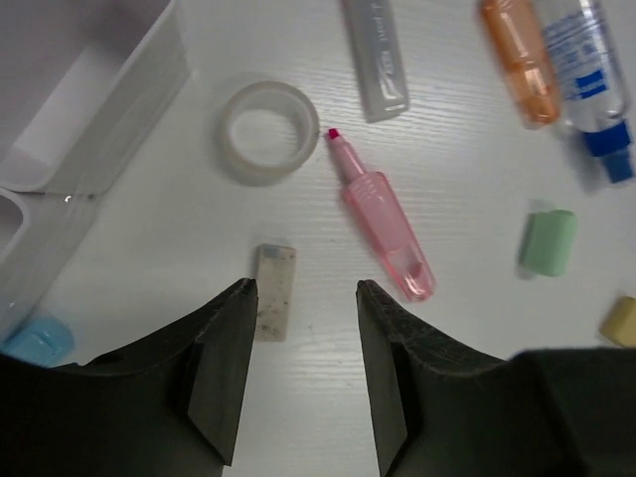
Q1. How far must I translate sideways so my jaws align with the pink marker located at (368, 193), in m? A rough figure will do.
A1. 0.03 m right

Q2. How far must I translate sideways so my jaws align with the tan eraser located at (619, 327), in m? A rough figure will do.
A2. 0.21 m right

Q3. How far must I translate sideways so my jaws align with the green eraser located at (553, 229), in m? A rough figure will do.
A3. 0.15 m right

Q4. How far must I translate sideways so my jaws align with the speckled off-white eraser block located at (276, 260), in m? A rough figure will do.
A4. 0.02 m left

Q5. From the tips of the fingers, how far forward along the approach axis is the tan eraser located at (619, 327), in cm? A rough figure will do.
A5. roughly 4 cm

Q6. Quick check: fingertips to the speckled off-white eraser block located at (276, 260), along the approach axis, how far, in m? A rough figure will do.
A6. roughly 0.05 m

